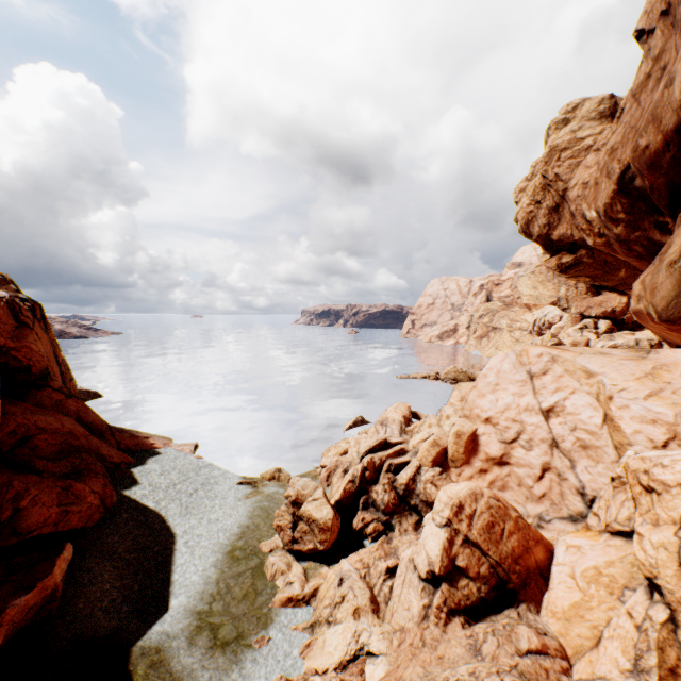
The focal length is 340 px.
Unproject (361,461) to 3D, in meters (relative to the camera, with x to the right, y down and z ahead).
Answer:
(1.18, 6.89, 19.42)

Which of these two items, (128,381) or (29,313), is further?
(128,381)

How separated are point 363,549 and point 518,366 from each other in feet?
36.5

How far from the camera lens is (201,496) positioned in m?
20.9

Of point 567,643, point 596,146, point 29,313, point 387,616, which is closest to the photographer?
point 567,643

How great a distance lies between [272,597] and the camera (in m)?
14.0

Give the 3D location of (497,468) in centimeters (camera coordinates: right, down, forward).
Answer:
(742, 606, 1609)

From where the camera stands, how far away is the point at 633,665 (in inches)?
316

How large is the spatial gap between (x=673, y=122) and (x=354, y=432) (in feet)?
103

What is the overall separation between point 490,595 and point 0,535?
1842 cm

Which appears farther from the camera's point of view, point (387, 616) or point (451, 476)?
point (451, 476)

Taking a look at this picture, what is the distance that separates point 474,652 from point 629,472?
6.77 m

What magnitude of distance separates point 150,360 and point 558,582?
8541 centimetres

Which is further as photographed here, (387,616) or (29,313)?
(29,313)

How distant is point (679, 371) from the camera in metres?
12.1

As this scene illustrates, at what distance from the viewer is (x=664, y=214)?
10.1 metres

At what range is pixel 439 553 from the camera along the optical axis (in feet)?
36.6

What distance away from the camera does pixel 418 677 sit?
915 cm

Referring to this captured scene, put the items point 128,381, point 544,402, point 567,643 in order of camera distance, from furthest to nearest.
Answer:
point 128,381 → point 544,402 → point 567,643

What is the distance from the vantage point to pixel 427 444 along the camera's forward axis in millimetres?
18062

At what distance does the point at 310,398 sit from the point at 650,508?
40.8 m

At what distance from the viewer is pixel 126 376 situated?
6122cm

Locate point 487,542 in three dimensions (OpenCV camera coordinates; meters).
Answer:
(4.86, 6.65, 11.23)
